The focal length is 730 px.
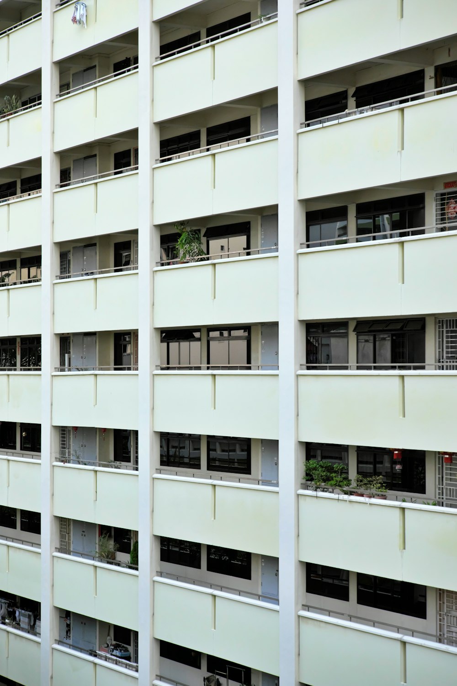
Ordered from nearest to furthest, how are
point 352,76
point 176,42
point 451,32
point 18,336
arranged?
point 451,32 → point 352,76 → point 176,42 → point 18,336

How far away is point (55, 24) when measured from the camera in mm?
22531

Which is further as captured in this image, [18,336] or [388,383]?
[18,336]

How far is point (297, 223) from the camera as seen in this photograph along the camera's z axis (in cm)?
1648

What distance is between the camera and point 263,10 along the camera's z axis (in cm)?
1827

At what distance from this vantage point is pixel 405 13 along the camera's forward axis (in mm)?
14523

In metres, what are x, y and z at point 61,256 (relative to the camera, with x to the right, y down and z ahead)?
(-5.67, -2.95, 24.69)

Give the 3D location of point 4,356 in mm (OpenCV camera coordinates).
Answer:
(-8515, 512, 27547)

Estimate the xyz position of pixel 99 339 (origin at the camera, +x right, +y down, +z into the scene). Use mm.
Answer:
(-4083, -108, 22938)

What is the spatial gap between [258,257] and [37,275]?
11.6 metres

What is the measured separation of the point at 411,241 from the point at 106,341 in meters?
11.5

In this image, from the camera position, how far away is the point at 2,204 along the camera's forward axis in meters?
24.8

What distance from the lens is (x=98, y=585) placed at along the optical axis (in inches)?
824

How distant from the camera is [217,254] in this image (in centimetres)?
2012

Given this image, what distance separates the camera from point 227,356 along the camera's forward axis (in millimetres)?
19891

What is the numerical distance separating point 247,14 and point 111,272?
8630 millimetres

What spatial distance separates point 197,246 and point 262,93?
4173 millimetres

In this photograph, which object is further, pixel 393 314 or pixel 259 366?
pixel 259 366

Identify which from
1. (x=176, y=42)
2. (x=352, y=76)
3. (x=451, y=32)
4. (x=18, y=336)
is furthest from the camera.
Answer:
(x=18, y=336)

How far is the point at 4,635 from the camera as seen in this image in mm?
24047

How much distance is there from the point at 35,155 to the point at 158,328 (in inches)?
318

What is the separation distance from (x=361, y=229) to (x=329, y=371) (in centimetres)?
366
